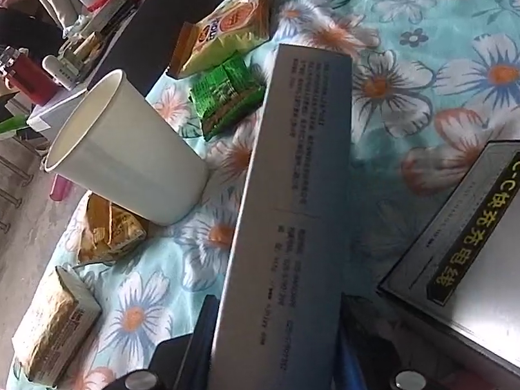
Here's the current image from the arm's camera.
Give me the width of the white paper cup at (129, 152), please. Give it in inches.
The span of the white paper cup at (129, 152) from edge to edge is 2.2 inches.
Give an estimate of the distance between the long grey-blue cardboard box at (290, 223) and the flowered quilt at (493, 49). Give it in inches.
The distance of the long grey-blue cardboard box at (290, 223) from the flowered quilt at (493, 49) is about 6.5 inches.
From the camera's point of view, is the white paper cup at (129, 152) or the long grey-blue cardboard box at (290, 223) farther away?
From the camera's viewpoint, the farther of the long grey-blue cardboard box at (290, 223) and the white paper cup at (129, 152) is the white paper cup.
